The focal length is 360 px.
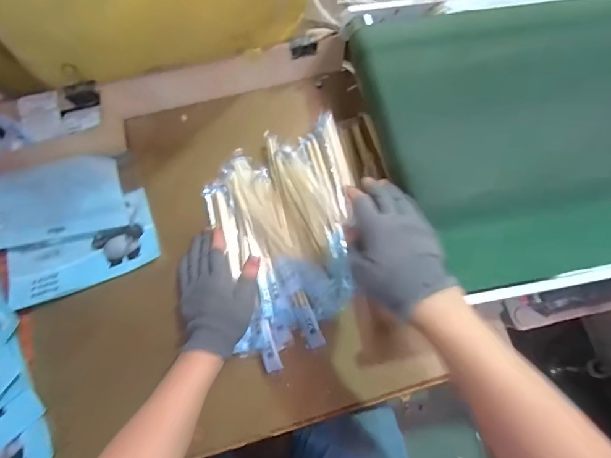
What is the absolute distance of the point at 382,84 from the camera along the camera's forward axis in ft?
2.090

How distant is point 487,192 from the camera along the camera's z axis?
1.945 ft

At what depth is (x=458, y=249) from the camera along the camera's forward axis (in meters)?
0.606

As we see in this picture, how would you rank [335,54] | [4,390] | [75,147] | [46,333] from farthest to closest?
1. [335,54]
2. [75,147]
3. [46,333]
4. [4,390]

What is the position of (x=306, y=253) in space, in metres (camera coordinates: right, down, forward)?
(0.001, 0.032, 0.481)

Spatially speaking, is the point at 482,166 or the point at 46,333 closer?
the point at 46,333

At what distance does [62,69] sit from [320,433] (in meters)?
0.597

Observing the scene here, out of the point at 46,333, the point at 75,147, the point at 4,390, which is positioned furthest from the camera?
the point at 75,147

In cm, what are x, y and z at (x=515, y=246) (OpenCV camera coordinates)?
(31.5, 2.6, 54.5)

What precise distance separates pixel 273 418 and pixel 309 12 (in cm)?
82.6

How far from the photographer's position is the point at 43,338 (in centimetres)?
46.0

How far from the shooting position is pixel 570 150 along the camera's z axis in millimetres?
508

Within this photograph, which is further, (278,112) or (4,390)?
(278,112)

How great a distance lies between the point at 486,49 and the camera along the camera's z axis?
1.871 ft

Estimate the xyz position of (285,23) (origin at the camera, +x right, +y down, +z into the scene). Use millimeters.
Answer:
(-29, -292, 515)

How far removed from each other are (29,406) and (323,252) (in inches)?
15.40

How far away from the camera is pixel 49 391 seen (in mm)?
439

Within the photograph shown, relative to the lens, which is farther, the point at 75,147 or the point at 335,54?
the point at 335,54

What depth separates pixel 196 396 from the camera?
1.252 feet

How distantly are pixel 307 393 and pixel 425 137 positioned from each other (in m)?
0.465

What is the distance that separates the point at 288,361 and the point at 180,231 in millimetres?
246

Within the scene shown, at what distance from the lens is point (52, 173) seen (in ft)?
1.649

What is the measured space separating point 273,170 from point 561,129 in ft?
1.359
